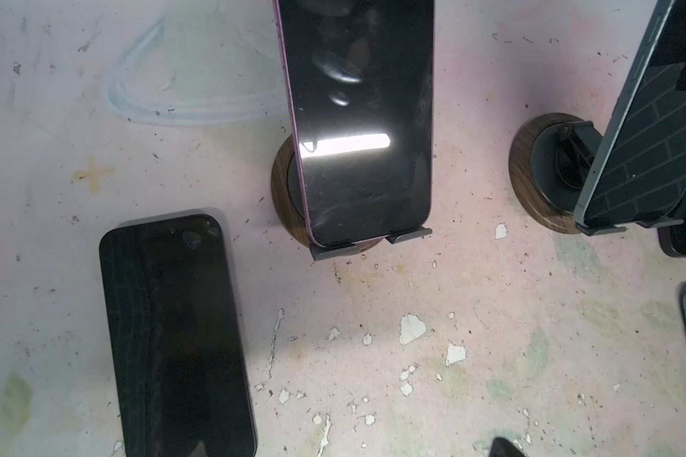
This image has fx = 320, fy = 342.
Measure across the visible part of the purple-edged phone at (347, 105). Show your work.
Actual span ≈ 6.9 cm
Edge pixels: (290, 105), (431, 105)
Apparent span = 431 - 290 = 141 px
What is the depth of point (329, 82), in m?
0.140
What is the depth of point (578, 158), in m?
0.241
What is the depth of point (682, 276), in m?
0.260
